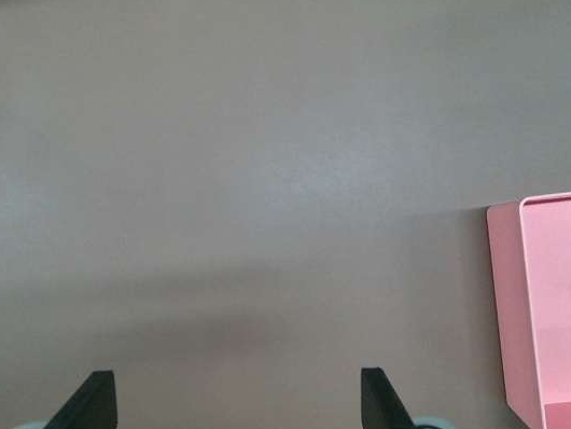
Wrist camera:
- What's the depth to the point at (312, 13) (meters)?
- Somewhere near 0.616 meters.
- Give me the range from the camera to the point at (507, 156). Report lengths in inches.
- It's about 24.5 inches away.
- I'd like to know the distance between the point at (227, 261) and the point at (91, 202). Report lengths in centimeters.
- That's roughly 22.2 centimeters.
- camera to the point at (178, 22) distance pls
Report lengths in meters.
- Depth: 0.611 meters.
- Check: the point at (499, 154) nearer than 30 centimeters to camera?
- No
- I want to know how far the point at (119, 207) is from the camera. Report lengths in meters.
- Approximately 0.606 meters.
